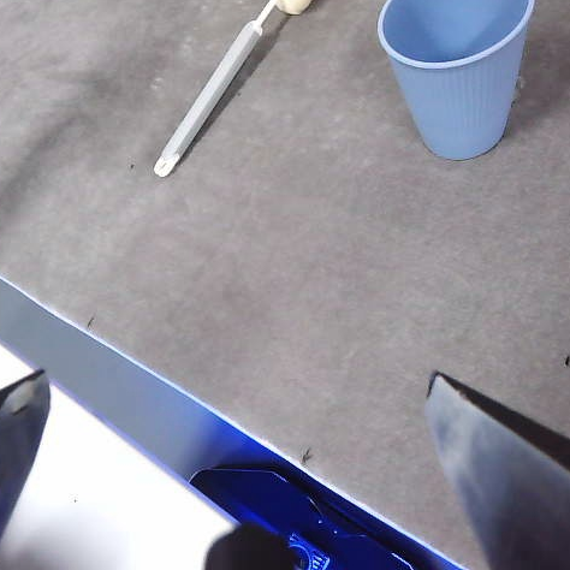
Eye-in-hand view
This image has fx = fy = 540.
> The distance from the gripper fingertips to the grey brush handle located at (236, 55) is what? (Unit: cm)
42
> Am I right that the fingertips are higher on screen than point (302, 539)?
yes
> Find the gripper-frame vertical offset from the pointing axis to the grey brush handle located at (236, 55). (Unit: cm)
up by 8
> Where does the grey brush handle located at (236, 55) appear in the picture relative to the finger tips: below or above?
above
